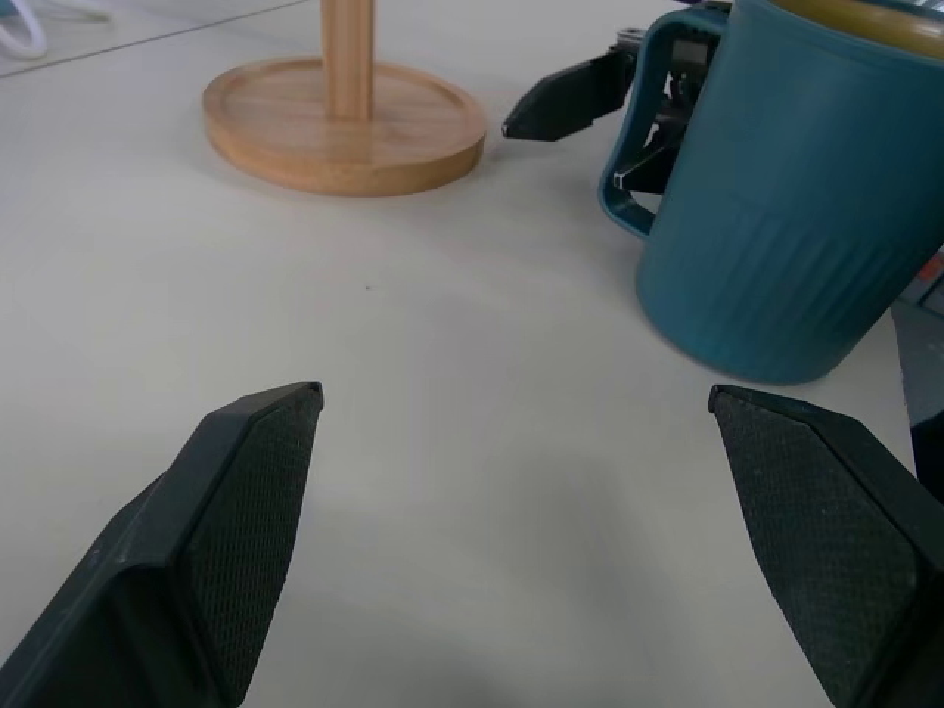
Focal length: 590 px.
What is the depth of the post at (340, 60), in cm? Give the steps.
Physical size ≈ 2.1 cm
Opposite edges: (323, 60), (372, 60)
Size in the image = 372 − 323 = 49 px
Depth = focal length × physical size / size in the image = 590 × 2.1 / 49 = 25.3 cm
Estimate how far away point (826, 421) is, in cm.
7.8
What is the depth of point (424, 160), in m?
0.246
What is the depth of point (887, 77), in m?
0.130
